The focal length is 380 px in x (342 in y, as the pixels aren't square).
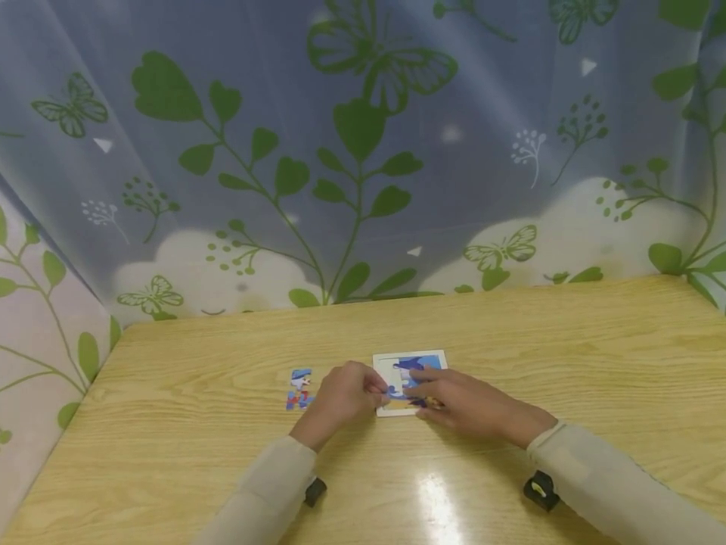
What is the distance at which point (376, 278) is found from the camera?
657 mm

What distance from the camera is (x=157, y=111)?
45.7 centimetres

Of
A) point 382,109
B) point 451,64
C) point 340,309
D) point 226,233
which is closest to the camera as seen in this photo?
point 451,64

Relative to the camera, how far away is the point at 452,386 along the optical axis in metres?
0.454

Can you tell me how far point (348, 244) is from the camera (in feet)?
1.986

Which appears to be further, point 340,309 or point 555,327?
point 340,309

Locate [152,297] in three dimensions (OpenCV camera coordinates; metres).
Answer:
(-0.380, 0.050, 0.671)

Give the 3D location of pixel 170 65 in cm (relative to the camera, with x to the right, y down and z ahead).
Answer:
(-21.6, -25.9, 41.9)

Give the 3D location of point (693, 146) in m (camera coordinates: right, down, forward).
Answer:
(0.423, -0.179, 0.508)

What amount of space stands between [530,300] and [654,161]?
0.272m

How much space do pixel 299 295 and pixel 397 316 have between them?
0.584 feet

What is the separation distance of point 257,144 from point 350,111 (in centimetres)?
12.8

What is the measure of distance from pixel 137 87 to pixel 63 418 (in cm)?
52.6

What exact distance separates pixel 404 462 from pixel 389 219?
364 mm

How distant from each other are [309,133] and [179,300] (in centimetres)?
41.4

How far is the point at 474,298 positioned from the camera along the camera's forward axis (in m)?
0.668

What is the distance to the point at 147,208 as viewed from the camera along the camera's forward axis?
1.797ft

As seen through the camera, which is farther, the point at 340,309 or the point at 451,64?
the point at 340,309

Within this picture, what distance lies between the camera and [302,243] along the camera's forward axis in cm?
60.0

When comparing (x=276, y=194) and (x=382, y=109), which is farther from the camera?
(x=276, y=194)

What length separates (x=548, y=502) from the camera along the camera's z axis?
0.391 meters

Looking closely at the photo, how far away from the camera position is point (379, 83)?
1.449 feet

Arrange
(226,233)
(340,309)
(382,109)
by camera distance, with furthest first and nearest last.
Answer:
(340,309) > (226,233) > (382,109)
